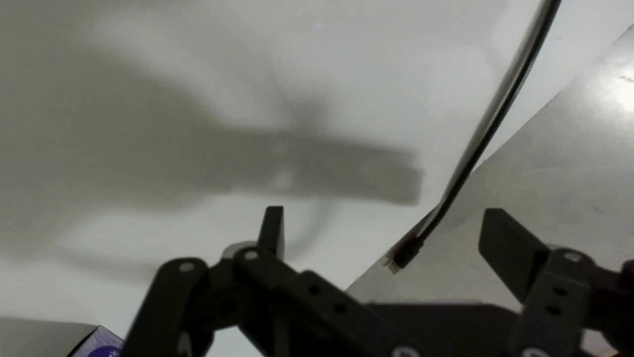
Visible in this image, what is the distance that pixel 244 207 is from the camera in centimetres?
20.8

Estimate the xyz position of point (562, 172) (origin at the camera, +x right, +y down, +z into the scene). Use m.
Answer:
(0.126, -0.004, 0.187)

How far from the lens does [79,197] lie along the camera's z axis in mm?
216

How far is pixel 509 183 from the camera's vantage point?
7.56 inches

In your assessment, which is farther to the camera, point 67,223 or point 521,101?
point 67,223

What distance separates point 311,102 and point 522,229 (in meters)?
0.108

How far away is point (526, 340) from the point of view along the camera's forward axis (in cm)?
7.3

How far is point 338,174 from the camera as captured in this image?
0.195 m

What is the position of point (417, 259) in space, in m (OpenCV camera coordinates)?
(0.059, 0.047, 0.215)

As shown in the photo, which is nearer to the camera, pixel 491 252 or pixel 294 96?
pixel 491 252

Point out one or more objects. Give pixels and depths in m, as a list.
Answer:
- dark connector (408,252): 0.209 m

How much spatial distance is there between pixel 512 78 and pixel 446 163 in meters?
0.049

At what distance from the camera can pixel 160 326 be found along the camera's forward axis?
8.5 cm

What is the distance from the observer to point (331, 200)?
20.1 cm

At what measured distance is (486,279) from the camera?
21.6cm

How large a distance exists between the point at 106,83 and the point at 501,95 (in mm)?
196

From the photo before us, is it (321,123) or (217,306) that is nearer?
(217,306)

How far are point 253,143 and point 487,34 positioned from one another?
12.2cm
